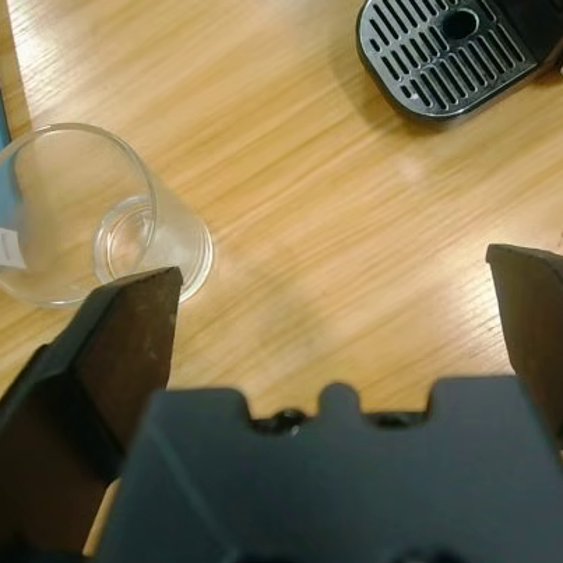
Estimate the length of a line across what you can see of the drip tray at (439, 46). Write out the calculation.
Actual size ≈ 7.5 cm
Edge pixels: (379, 83), (494, 3)
Size in the image = √((494 - 379)² + (83 - 3)²) = 140 px
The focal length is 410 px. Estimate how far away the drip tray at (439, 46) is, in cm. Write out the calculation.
Depth = focal length × actual size / size in the image = 410 × 7.5 / 140 = 22.0 cm
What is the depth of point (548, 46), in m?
0.20
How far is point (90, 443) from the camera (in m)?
0.08
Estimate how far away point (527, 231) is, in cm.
23.7
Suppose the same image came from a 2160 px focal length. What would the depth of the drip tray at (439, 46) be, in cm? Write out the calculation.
Depth = focal length × actual size / size in the image = 2160 × 7.5 / 140 = 115.7 cm
